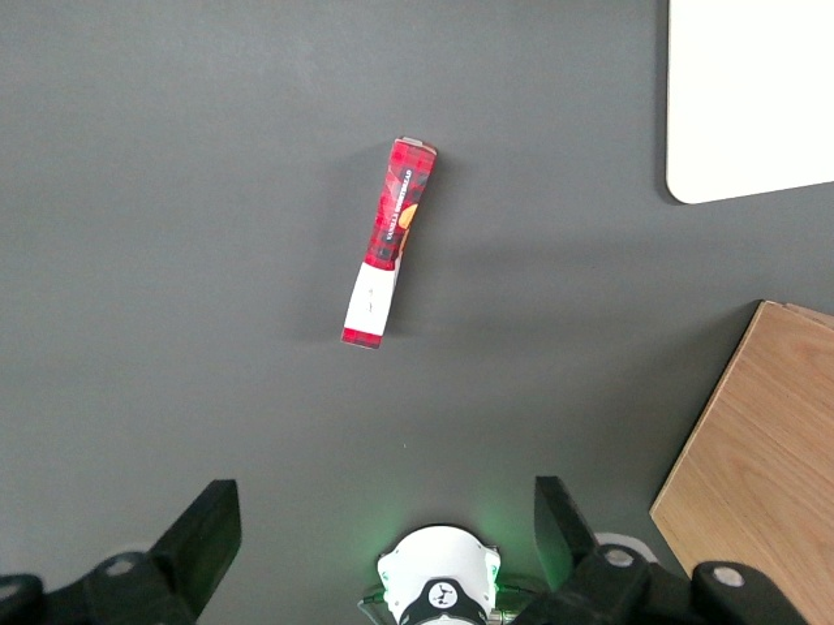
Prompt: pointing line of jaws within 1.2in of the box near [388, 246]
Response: No.

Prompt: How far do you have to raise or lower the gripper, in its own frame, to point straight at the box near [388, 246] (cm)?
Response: Shift 6.6cm up.

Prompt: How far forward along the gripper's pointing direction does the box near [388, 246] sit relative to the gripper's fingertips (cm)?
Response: That'd be 38.2cm.

